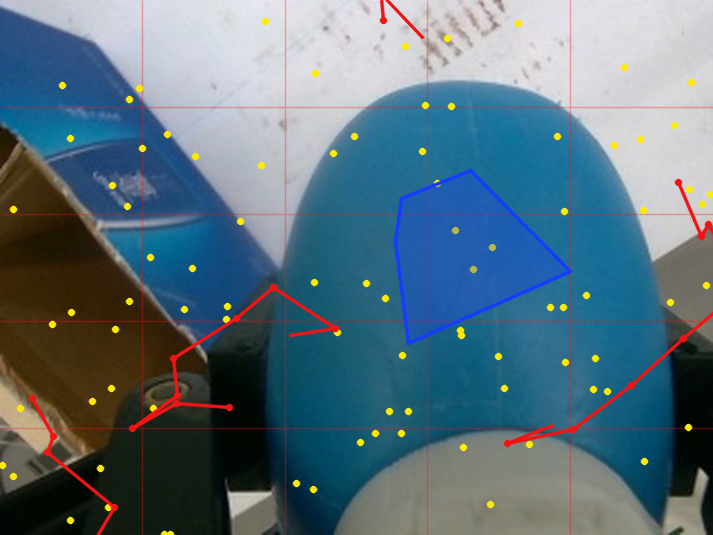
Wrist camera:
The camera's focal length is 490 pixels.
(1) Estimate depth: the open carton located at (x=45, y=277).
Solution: about 0.330 metres
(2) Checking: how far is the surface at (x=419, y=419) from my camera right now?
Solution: about 0.060 metres
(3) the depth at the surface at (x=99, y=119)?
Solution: about 0.304 metres
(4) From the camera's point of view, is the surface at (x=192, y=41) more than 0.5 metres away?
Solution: no
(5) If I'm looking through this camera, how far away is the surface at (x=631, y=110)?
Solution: about 0.355 metres
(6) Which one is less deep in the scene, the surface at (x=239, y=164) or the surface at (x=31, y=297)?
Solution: the surface at (x=31, y=297)
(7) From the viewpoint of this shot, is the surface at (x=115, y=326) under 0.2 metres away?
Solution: no
